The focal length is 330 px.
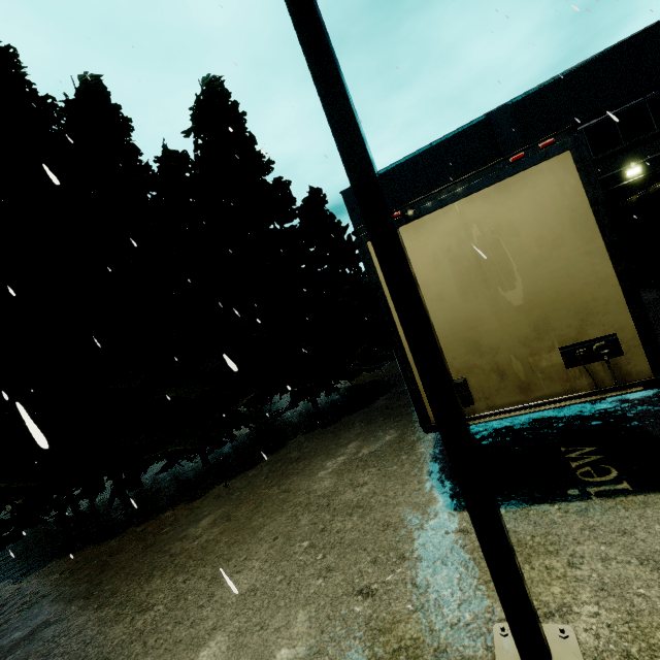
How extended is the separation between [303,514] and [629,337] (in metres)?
4.82

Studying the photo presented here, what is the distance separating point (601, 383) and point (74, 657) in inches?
257

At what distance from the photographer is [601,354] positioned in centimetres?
313

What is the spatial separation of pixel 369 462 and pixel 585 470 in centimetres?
341

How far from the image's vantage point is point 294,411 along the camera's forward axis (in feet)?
46.0

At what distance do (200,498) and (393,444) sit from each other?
4.63 meters

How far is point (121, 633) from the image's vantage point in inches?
156

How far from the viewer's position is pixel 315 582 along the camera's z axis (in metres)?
3.68

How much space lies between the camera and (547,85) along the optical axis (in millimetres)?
15188

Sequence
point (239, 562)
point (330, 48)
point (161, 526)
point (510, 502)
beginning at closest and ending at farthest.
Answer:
point (330, 48) → point (510, 502) → point (239, 562) → point (161, 526)

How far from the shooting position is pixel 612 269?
3.08 metres

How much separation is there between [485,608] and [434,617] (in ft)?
1.38

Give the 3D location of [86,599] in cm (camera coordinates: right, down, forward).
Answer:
(-370, 409, 501)

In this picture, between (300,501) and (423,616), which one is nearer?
(423,616)

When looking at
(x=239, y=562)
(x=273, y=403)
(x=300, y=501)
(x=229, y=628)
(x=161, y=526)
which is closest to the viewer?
(x=229, y=628)

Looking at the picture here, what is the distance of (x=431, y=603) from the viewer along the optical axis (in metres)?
2.92

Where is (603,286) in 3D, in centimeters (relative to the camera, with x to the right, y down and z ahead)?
(258, -41, 311)

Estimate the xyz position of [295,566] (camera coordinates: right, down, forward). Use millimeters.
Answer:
(-425, 2911, 4059)

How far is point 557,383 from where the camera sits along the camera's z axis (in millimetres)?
3338

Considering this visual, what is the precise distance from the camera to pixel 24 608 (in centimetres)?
539

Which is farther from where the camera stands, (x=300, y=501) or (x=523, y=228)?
(x=300, y=501)

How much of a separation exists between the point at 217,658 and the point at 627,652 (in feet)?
10.9

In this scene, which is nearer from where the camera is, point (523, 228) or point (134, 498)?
point (523, 228)
